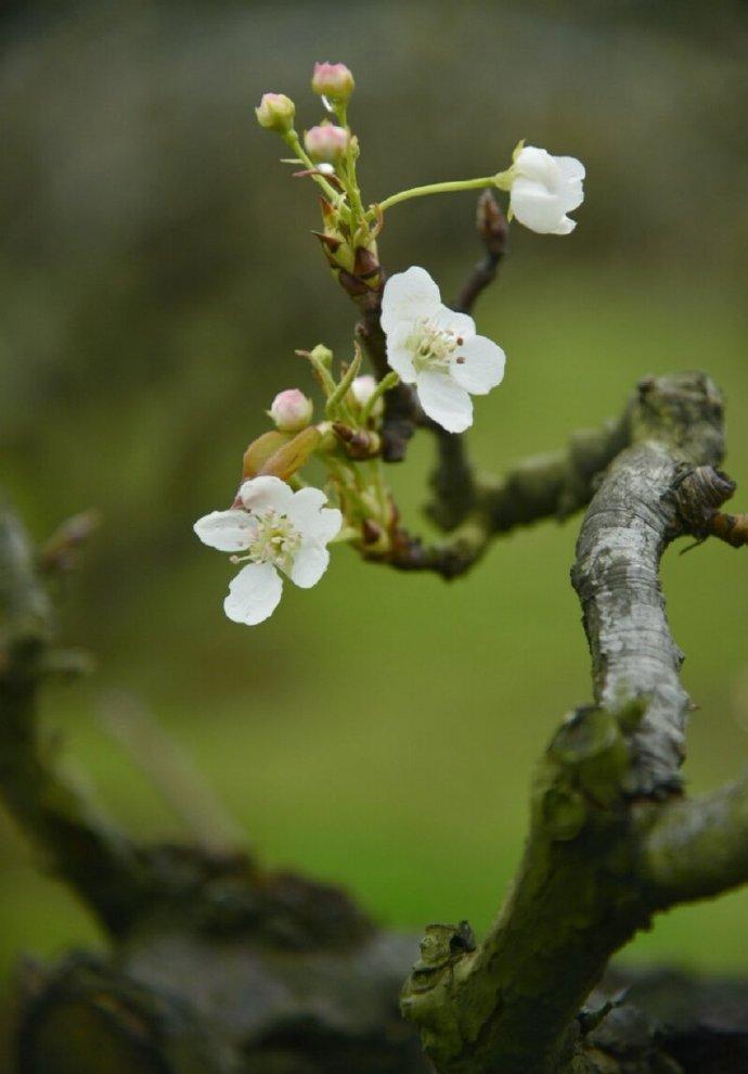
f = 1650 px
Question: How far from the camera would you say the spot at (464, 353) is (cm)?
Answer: ~32.9 centimetres.

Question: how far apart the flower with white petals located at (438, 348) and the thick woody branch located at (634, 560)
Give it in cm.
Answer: ~5.8 centimetres.

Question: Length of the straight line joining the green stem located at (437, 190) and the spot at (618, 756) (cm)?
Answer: ~12.3 centimetres.

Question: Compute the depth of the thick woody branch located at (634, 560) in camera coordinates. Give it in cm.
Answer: ~30.2 centimetres.

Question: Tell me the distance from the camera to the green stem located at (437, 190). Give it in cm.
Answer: ~31.9 centimetres.

